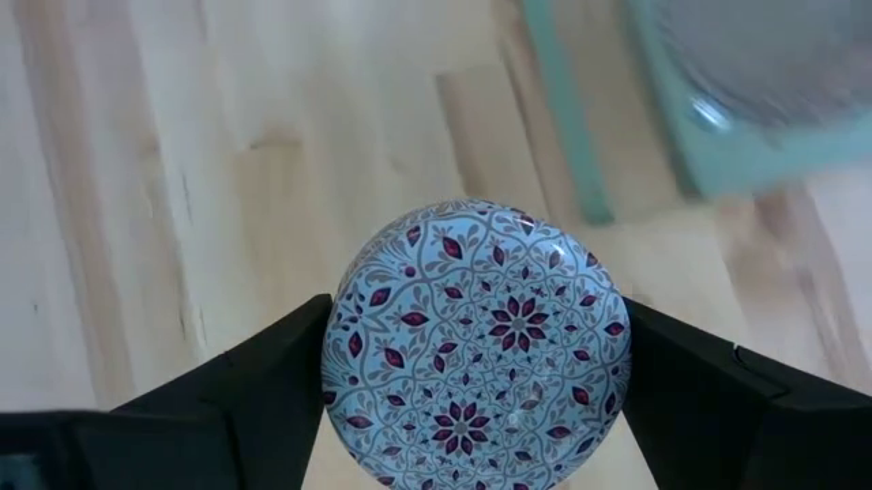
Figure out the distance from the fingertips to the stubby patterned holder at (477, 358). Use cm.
Roughly 2.6 cm.
